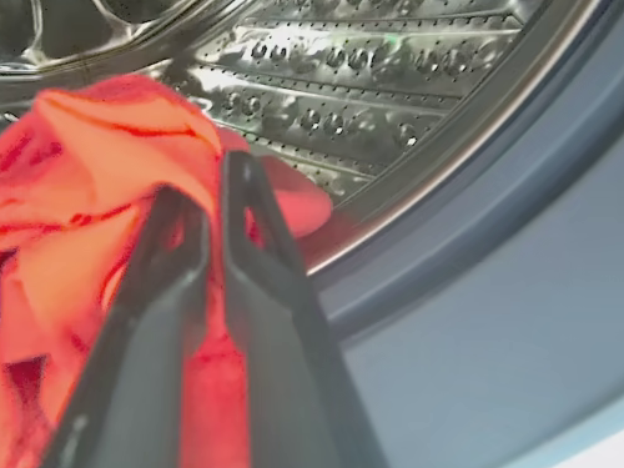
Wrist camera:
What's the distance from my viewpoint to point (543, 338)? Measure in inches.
8.0 in
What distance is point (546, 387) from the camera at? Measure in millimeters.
200 mm
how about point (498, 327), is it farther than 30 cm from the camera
no
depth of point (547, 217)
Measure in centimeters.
20.7 cm
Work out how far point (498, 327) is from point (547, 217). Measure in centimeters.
3.8 cm
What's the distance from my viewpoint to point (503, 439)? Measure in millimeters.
202 mm
